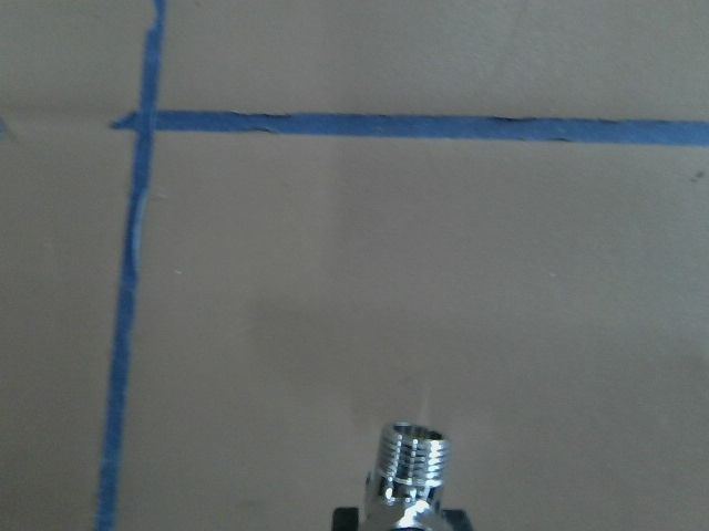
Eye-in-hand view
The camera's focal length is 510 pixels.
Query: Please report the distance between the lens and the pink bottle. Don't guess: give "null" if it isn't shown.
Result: null
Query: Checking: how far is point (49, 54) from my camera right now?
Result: about 26.1 cm
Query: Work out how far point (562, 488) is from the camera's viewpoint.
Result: about 20.4 cm
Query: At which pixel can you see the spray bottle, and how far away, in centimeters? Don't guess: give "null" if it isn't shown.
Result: null
